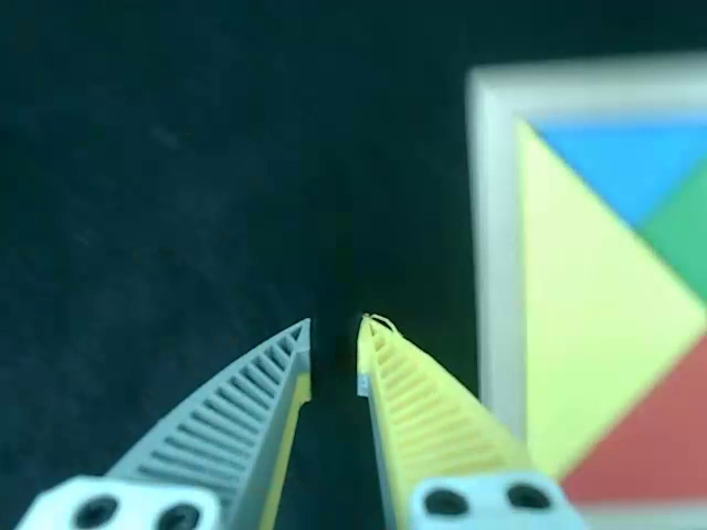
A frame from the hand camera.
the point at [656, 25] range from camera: 0.136 m.
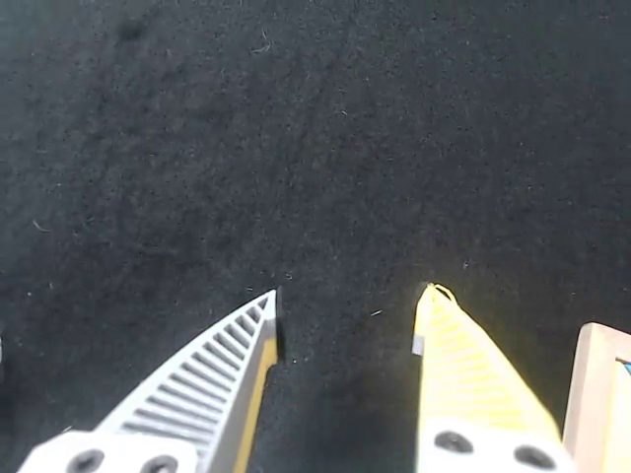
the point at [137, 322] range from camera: 0.157 m.
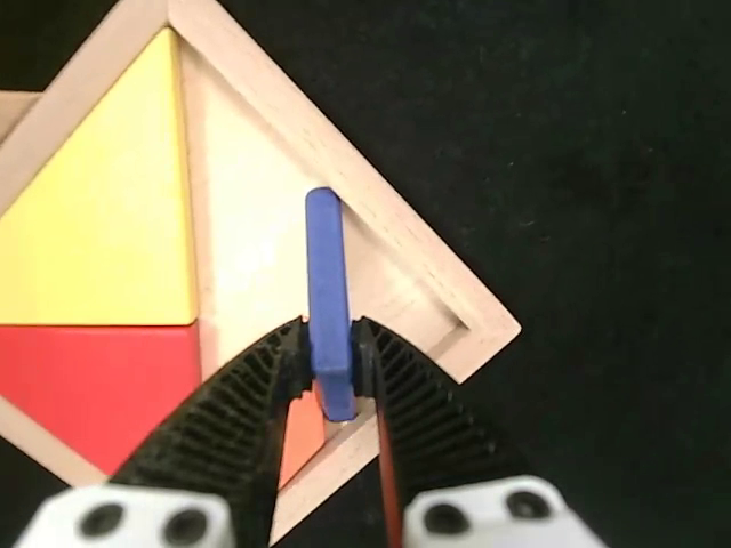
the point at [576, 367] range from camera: 0.150 m.
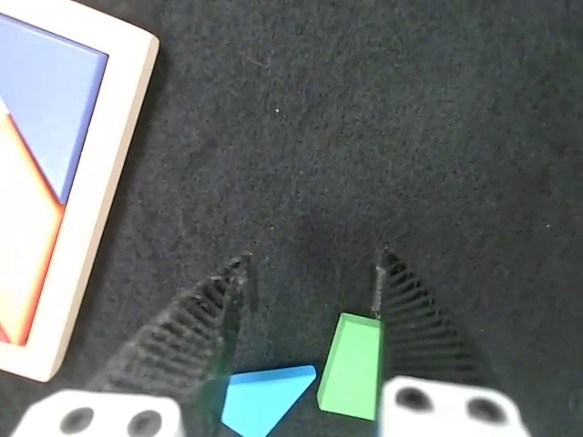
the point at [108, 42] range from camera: 0.126 m.
